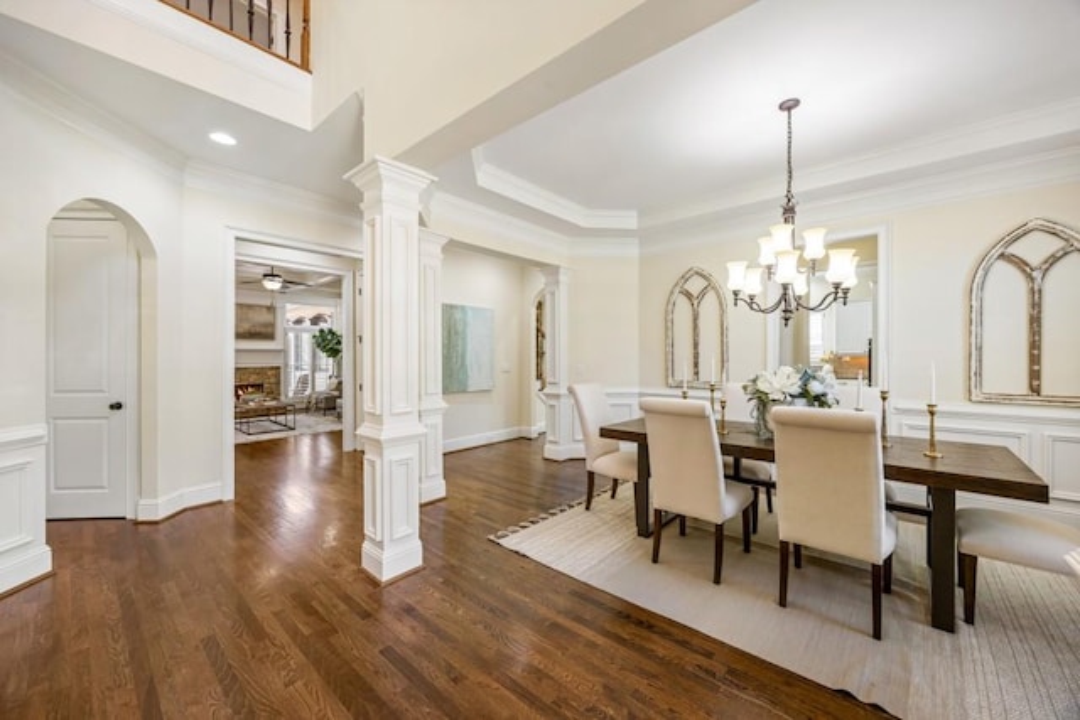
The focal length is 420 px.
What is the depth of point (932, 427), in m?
2.181
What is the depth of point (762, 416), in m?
2.803
